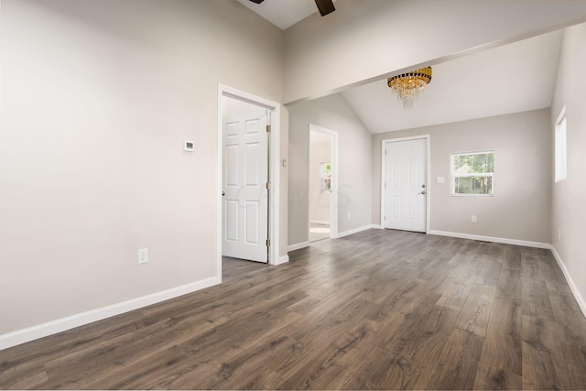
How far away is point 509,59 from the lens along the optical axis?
12.8 ft

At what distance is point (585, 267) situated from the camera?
212 centimetres

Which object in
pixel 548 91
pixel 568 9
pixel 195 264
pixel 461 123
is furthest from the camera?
pixel 461 123

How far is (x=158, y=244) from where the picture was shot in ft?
7.65

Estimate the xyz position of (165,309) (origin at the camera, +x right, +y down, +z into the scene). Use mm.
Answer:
(-1072, 961, 2174)

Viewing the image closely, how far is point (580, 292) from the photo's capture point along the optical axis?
223cm

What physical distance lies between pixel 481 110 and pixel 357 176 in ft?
8.72

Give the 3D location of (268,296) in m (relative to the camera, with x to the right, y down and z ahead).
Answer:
(-0.23, 0.95, 2.45)

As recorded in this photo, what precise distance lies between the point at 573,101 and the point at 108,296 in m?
4.62

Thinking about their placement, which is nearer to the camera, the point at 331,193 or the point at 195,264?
the point at 195,264

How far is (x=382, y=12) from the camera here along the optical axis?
8.11 feet

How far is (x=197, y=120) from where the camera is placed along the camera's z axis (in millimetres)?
2582

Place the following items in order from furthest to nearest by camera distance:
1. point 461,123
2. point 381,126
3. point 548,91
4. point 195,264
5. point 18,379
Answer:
point 381,126 > point 461,123 > point 548,91 > point 195,264 > point 18,379

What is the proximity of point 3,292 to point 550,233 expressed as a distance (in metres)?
6.81

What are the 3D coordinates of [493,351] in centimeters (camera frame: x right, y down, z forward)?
(125, 97, 161)

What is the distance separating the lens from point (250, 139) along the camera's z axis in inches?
140

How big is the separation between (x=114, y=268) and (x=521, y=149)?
6321mm

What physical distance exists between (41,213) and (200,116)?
147 cm

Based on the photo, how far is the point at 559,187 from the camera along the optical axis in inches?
137

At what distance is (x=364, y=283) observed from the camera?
2.79 metres

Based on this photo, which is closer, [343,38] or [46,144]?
[46,144]

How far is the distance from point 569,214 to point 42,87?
4.88 metres

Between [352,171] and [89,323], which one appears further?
[352,171]
